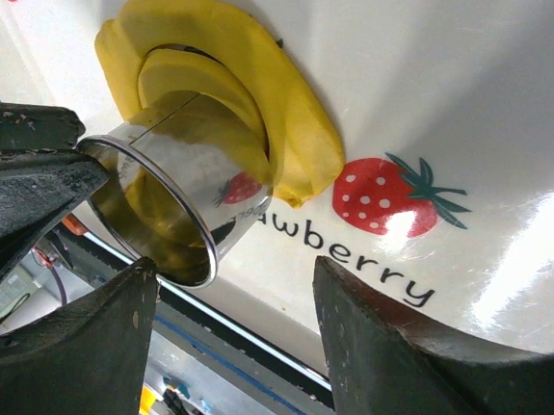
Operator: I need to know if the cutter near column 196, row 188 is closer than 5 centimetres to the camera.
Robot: No.
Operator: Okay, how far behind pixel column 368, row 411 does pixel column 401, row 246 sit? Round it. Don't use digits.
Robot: Six centimetres.
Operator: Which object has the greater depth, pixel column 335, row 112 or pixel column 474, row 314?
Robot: Pixel column 474, row 314.
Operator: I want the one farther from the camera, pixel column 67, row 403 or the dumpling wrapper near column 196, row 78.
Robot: The dumpling wrapper near column 196, row 78.
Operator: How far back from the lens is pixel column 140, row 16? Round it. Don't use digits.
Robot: Twelve centimetres.
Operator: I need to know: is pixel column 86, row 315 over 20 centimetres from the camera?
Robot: No.
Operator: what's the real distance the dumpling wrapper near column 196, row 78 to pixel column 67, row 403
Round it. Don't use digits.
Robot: Ten centimetres.
